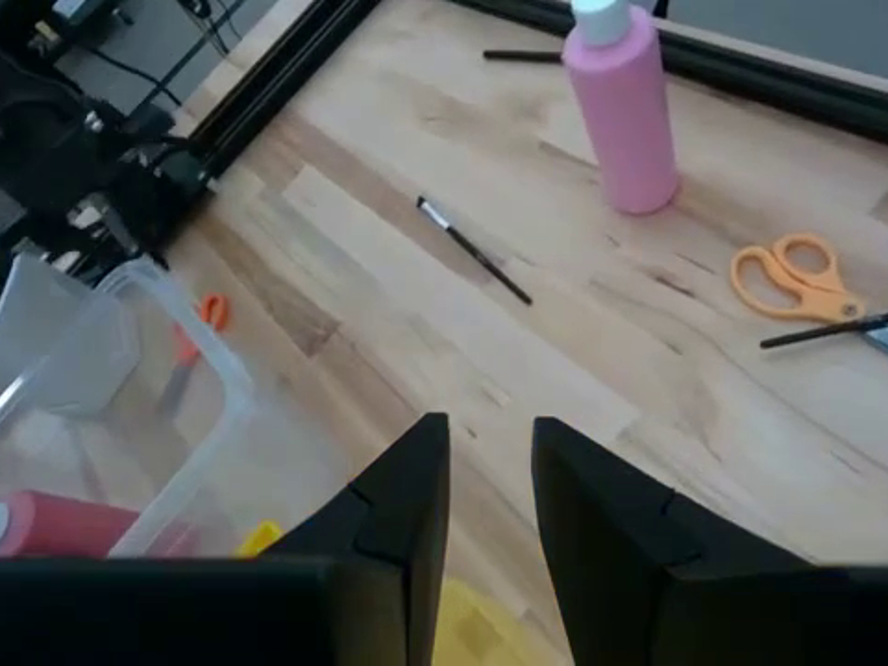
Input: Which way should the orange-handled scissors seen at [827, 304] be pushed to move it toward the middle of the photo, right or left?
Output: Left.
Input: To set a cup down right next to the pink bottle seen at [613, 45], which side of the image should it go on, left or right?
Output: Right.
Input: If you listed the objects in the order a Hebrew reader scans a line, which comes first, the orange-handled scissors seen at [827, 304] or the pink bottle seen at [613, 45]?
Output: The orange-handled scissors.
